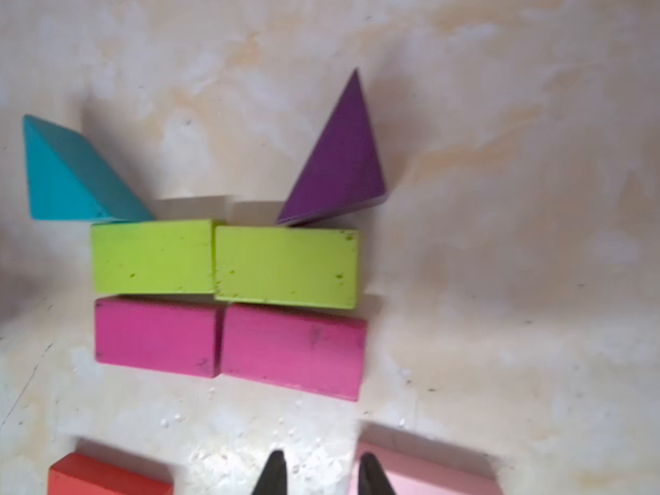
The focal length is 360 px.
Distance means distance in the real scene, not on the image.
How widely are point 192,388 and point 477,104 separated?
0.564 feet

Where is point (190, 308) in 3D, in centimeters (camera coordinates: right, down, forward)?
(-6.1, 2.5, 15.3)

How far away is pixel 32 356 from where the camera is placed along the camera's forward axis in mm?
183

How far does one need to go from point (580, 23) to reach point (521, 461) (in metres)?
0.160

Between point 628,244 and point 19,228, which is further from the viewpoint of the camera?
point 19,228

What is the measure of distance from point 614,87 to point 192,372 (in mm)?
197

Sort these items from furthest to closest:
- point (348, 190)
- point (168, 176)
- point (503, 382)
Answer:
1. point (168, 176)
2. point (503, 382)
3. point (348, 190)

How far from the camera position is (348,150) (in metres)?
0.127

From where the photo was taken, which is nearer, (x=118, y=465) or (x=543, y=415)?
(x=543, y=415)

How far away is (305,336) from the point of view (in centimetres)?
14.5

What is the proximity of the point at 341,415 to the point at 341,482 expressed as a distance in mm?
29

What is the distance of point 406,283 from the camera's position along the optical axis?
15.4cm

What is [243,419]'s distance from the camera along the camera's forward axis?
166 millimetres

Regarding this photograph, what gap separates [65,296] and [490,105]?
0.708 ft

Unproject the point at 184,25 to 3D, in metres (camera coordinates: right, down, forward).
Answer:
(-0.067, -0.094, 0.167)

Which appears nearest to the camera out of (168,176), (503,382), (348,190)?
(348,190)

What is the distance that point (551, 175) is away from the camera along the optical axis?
14.6 centimetres

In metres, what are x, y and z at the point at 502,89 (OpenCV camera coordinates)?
(0.067, -0.057, 0.148)

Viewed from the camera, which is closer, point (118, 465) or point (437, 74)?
point (437, 74)

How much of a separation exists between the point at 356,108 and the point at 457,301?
0.082m

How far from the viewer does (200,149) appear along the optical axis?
167 mm

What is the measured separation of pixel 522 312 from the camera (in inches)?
5.80

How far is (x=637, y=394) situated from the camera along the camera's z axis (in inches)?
5.58
